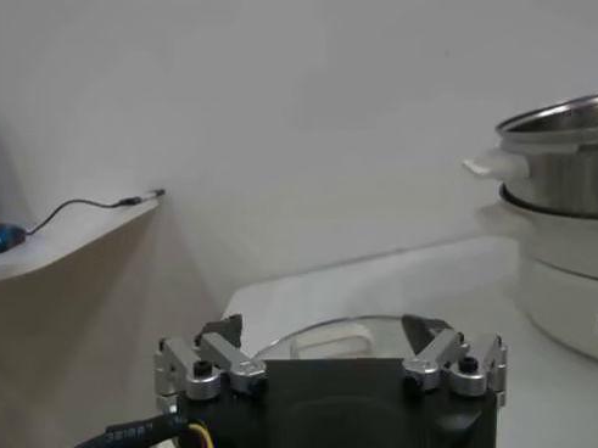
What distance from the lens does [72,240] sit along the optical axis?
52.1 cm

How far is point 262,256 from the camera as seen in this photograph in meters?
0.771

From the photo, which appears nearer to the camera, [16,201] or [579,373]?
[579,373]

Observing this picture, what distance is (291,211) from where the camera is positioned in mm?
745

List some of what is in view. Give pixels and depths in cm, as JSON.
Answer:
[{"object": "lid", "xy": [329, 341], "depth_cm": 41.2}]

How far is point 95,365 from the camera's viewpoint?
0.859 metres

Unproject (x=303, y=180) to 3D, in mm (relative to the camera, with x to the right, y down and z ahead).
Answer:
(9, -78, 730)

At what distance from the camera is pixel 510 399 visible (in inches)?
13.79

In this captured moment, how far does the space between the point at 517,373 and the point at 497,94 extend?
0.481 meters

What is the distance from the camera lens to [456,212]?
72.5cm

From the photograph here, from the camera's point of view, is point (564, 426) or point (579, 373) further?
point (579, 373)

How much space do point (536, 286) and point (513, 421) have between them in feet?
0.465

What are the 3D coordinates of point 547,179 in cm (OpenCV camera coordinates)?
(21.7, -3.9, 34.6)

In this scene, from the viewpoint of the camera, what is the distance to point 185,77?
2.299 ft

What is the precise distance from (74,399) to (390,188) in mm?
822

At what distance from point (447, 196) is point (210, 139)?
44.0 cm

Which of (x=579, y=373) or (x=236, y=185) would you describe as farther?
(x=236, y=185)

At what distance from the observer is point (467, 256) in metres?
0.655
